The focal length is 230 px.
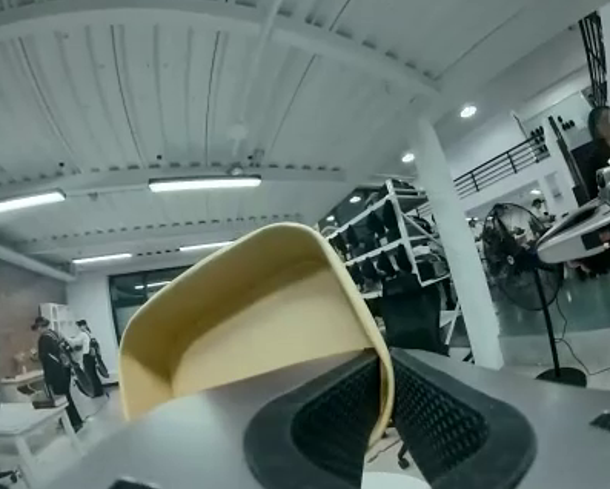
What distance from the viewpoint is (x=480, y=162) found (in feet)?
19.708

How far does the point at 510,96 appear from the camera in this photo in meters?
4.386

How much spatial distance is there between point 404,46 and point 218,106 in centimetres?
178.5

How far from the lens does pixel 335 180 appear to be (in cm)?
355.9

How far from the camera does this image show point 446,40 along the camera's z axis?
4.453 feet

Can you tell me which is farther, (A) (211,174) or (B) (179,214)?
(B) (179,214)

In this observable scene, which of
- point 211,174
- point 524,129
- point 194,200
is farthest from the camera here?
point 524,129

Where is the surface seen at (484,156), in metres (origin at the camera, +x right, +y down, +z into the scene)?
(5.832, -3.035, 5.859)

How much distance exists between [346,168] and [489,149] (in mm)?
6092

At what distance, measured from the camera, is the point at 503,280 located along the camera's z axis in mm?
1371

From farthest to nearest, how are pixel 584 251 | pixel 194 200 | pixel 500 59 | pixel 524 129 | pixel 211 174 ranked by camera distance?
pixel 524 129 > pixel 194 200 > pixel 211 174 > pixel 500 59 > pixel 584 251

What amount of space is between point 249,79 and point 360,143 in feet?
6.001

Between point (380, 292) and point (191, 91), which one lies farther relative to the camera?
point (380, 292)

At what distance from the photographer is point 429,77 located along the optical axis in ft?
5.887

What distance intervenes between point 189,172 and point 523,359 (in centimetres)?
420.1

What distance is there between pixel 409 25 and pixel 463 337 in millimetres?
3306

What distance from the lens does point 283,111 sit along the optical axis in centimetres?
225.2

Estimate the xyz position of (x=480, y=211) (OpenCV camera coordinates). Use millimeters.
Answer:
(5734, -1095, 6186)

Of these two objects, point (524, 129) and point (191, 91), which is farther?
point (524, 129)

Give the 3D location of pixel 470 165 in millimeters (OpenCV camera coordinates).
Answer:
(5521, -2773, 6279)

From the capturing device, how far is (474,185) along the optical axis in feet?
20.706

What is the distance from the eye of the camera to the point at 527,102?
4616mm

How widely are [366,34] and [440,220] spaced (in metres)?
1.846
